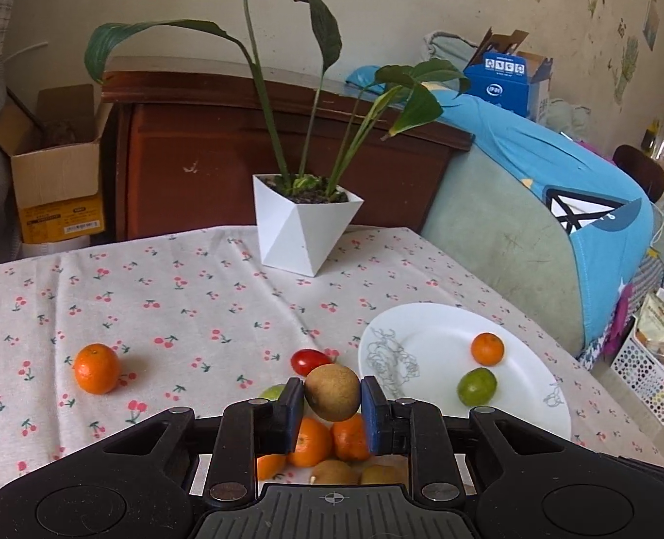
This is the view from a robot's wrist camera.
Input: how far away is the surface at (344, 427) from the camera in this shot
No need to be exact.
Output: That's 0.20 m.
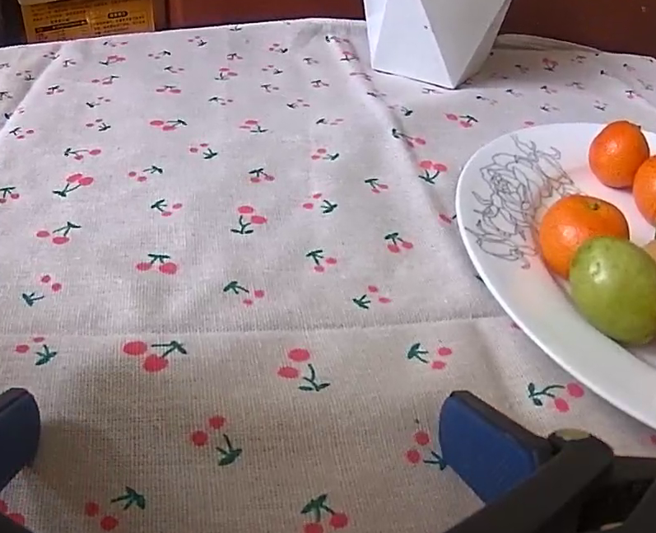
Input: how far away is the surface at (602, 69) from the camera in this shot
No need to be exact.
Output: That's 0.41 m.
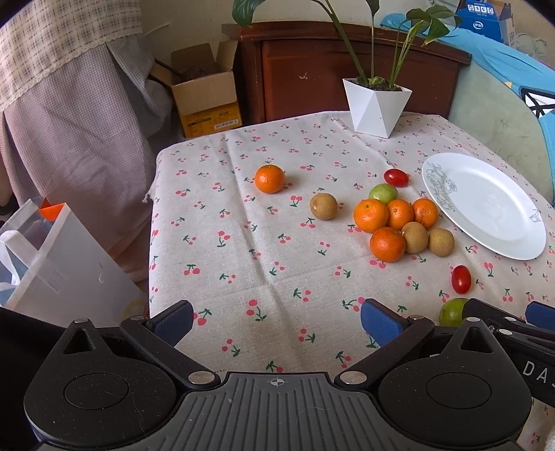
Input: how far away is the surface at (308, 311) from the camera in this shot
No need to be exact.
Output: That's 0.19 m.
